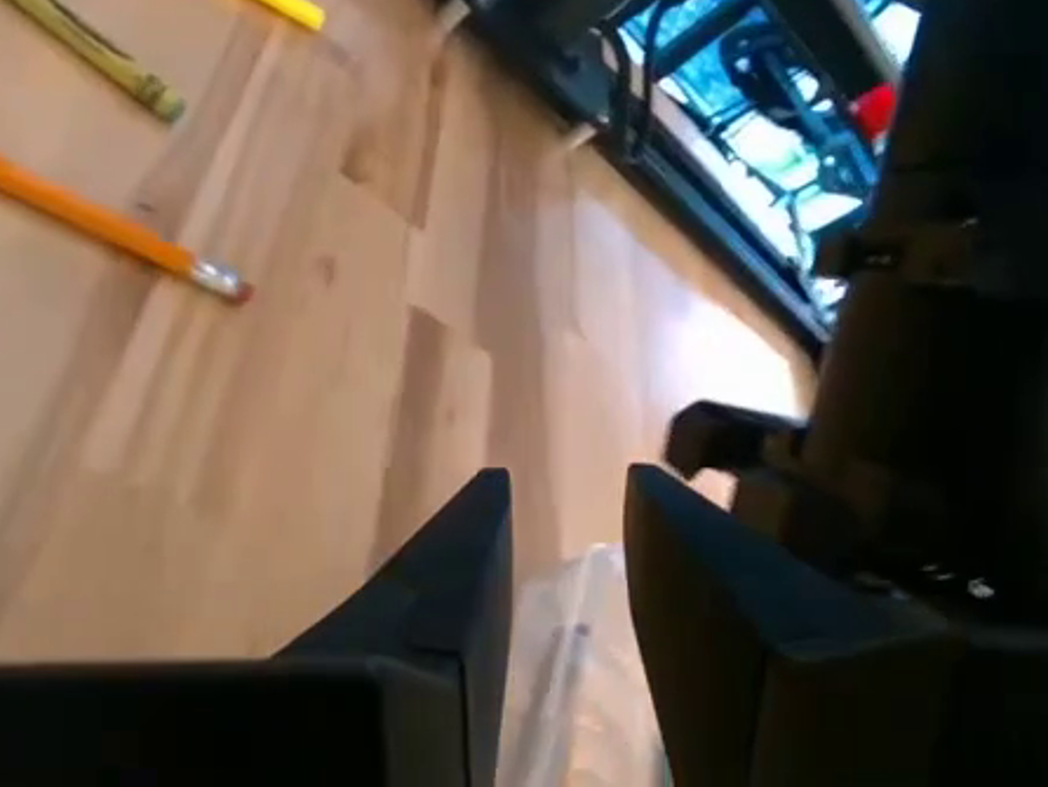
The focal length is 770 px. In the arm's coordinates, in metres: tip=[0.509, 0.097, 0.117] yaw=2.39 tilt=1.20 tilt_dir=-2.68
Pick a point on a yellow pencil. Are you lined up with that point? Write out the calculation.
Yellow pencil: pixel (276, 1)
Going straight down, the gripper lands at: (187, 691)
Offset right in the picture ~ -0.044 m (measured in the arm's xy plane; from this camera angle, the point appears right of the landing spot)
Offset up in the picture ~ 0.252 m
Picture right, in the arm's axes = (cos(yaw), sin(yaw)) = (cos(2.39), sin(2.39)) = (-0.731, 0.683)
Picture up, in the arm's axes = (-sin(yaw), cos(yaw)) = (-0.683, -0.731)
Move = offset right * picture right + offset up * picture up = -0.044 * (-0.731, 0.683) + 0.252 * (-0.683, -0.731) = (-0.140, -0.214) m
Target = tip + move = (0.509, 0.097) + (-0.140, -0.214) = (0.369, -0.117) m
Distance to move = sqrt((-0.140)**2 + (-0.214)**2) = 0.256 m
Lined up (within 0.02 m)? 0.256 >= 0.02, so no
